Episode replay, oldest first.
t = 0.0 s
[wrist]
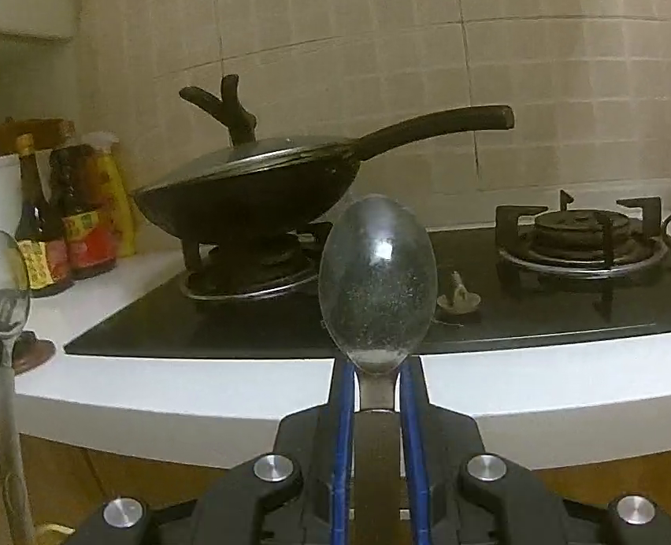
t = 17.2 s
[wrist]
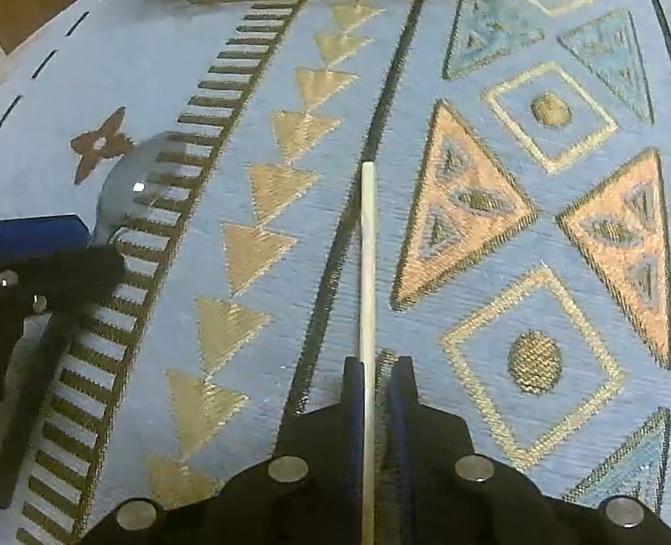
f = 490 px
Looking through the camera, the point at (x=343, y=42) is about 8.1 inches away.
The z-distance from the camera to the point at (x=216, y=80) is 8.2 inches.
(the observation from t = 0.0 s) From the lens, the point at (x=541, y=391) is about 11.5 inches away.
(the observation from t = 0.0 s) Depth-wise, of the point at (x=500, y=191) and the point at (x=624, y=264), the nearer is the point at (x=624, y=264).
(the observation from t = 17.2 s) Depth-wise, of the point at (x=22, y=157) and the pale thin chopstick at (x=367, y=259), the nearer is the pale thin chopstick at (x=367, y=259).
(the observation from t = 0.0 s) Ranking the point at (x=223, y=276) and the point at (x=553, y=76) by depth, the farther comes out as the point at (x=553, y=76).
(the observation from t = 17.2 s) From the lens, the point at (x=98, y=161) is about 7.8 inches away.
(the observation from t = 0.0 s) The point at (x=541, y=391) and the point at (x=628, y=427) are 2.6 inches apart.
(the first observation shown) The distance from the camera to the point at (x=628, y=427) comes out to 10.3 inches.
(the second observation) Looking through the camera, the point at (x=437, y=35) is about 7.8 inches away.
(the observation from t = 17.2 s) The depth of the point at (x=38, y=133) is 8.6 inches.
